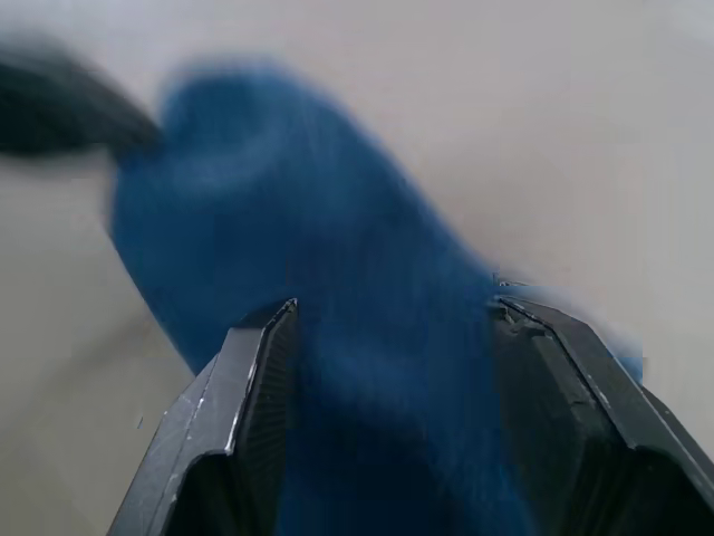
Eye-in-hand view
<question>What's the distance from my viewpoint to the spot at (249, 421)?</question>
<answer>About 5.8 cm.</answer>
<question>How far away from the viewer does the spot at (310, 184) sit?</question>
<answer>About 10.9 cm.</answer>
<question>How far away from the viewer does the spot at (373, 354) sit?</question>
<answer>About 9.2 cm.</answer>
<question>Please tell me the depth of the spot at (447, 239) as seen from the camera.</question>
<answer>About 10.5 cm.</answer>
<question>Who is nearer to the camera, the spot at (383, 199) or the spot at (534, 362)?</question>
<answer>The spot at (534, 362).</answer>
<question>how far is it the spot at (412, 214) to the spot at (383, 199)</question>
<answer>About 0.8 cm.</answer>
